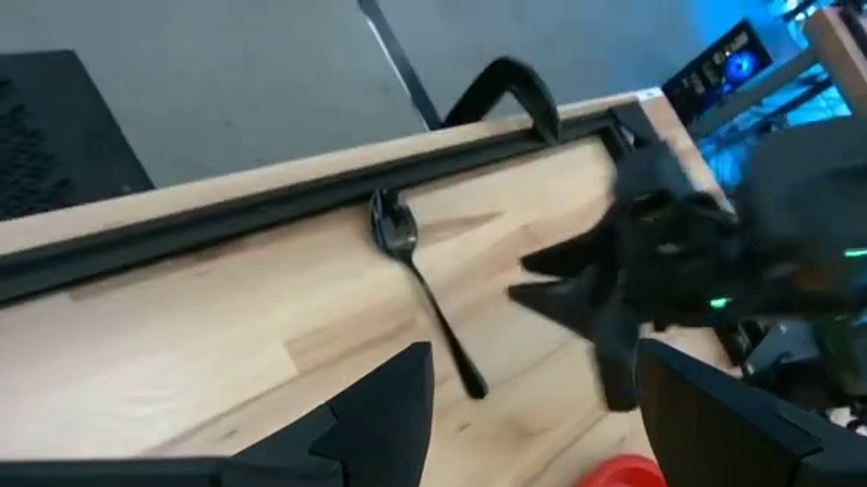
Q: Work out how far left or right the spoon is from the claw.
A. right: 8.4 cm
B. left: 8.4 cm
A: B
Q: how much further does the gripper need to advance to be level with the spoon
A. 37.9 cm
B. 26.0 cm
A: B
